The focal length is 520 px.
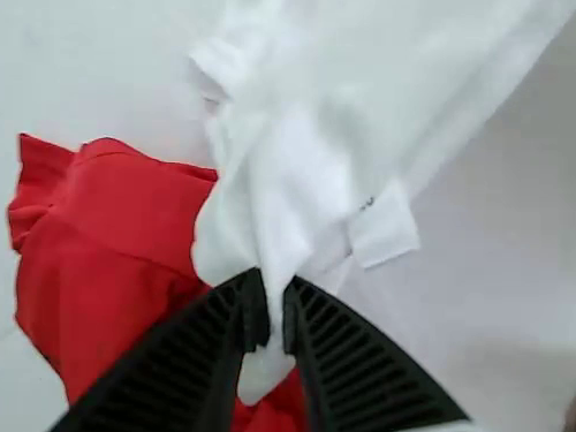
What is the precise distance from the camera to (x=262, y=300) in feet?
0.431

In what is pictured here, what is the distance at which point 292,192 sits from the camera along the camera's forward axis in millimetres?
152

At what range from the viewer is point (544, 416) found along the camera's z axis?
25.0 centimetres

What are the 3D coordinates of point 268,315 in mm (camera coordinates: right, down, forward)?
(-5, 26, 136)

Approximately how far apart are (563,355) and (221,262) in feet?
0.583

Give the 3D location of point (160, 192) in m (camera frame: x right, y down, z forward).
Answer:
(-0.071, -0.013, 0.291)

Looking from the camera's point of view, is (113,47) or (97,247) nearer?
(97,247)

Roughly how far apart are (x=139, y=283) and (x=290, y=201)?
146 mm

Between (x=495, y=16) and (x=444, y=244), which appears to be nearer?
(x=495, y=16)

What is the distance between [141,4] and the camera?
0.323 metres

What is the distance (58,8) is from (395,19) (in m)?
0.262

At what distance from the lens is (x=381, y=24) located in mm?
189

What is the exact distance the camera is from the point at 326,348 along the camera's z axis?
10.3 centimetres

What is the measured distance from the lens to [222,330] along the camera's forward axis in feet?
0.363

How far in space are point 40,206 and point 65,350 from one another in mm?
122

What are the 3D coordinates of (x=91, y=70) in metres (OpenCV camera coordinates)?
(-0.129, -0.096, 0.346)

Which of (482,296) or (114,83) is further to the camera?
(114,83)

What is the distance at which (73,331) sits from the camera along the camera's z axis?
271 mm

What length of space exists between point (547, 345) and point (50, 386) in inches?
13.64

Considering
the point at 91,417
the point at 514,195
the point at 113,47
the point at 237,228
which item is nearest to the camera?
the point at 91,417

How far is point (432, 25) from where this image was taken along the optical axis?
0.593ft

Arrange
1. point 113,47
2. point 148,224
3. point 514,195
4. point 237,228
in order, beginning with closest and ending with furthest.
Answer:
point 237,228, point 514,195, point 148,224, point 113,47

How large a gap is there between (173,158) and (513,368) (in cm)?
22.5
